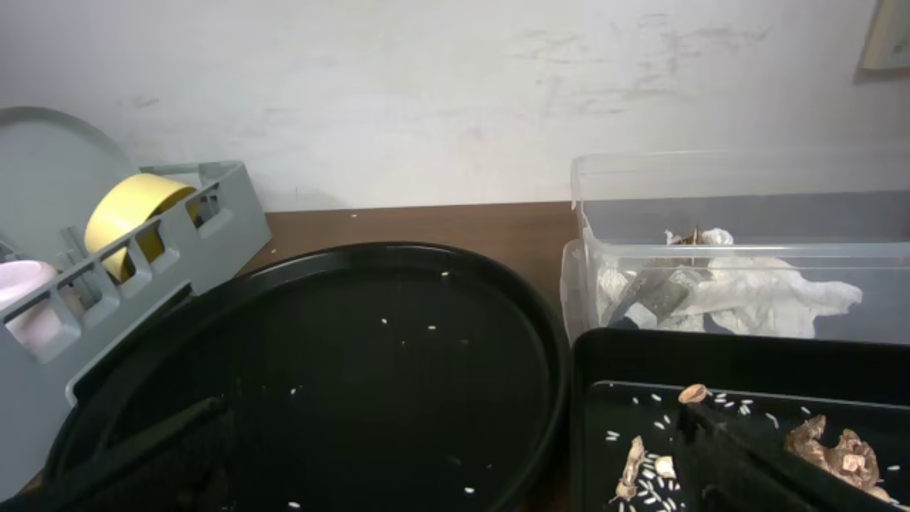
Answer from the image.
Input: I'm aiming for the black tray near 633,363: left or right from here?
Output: Right
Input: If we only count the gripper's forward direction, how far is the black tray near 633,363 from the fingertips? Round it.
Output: 18 cm
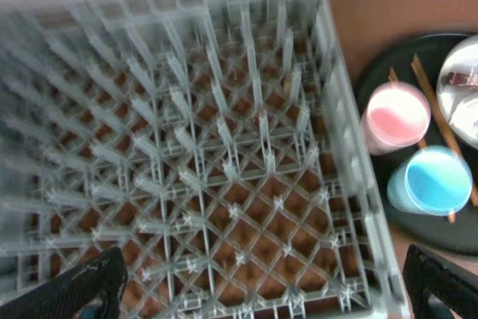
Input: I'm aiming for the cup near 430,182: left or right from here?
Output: Right
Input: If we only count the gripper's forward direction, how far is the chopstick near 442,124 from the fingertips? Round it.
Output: 35 cm
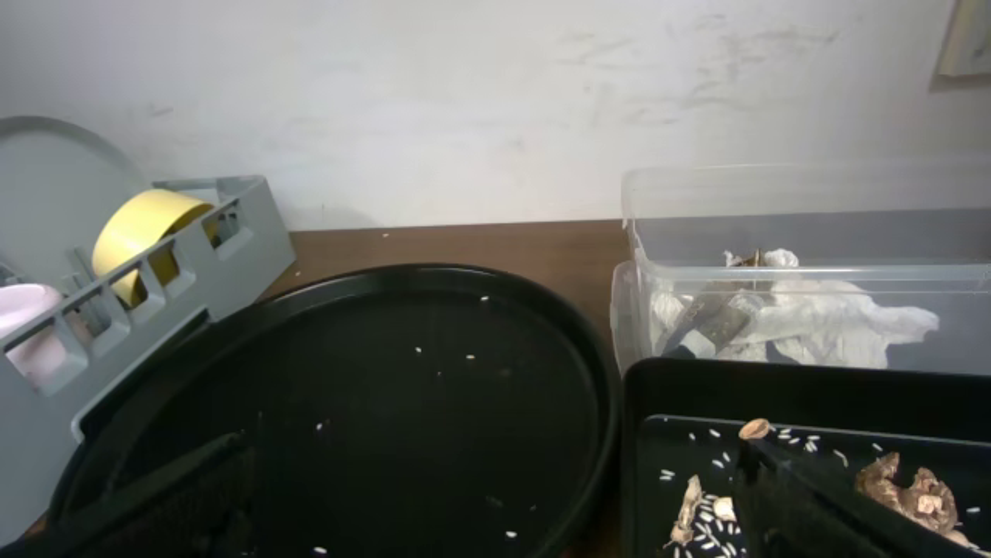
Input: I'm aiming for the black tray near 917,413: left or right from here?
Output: Right
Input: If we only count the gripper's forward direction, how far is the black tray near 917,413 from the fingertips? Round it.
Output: 16 cm
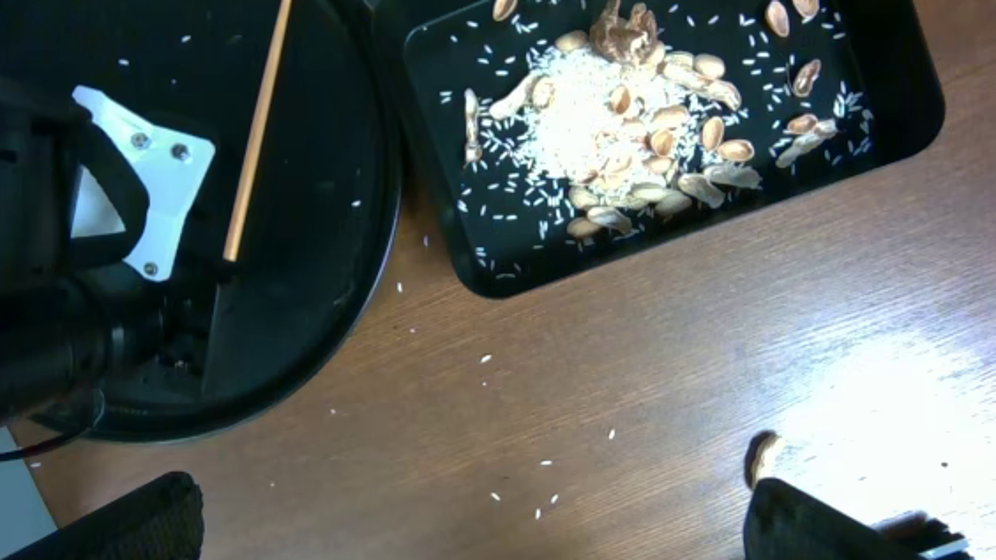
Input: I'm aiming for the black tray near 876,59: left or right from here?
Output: Right
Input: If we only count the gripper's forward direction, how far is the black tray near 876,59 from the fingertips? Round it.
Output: 28 cm
